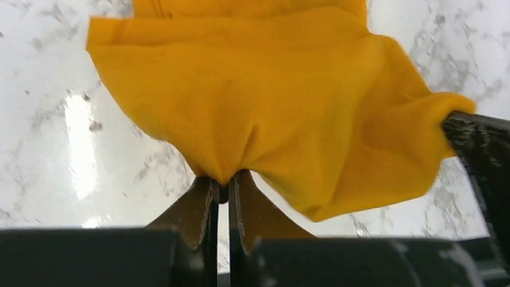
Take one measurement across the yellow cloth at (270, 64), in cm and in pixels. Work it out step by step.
True size ~ 22.7 cm
Opposite edges: (95, 64), (411, 64)
Size in pixels = 411 - 95 = 316 px
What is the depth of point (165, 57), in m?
0.245
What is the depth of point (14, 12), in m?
0.269
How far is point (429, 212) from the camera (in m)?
0.356
